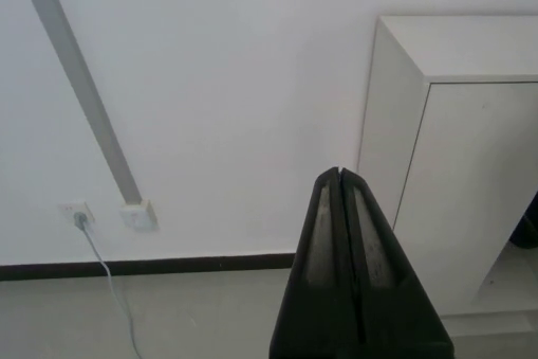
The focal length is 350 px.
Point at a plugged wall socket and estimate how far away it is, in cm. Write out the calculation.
Position in the image: (137, 215)
Edge pixels: (124, 221), (155, 213)
Size in the image = sqrt((155 - 124)^2 + (221 - 213)^2) = 32 px
Physical size ≈ 8.4 cm
Distance from the camera = focal length * physical size / size in the image = 350 * 8.4 / 32 = 91.9 cm
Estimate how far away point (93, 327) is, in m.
1.023
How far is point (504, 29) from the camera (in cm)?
58.1
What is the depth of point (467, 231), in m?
0.667
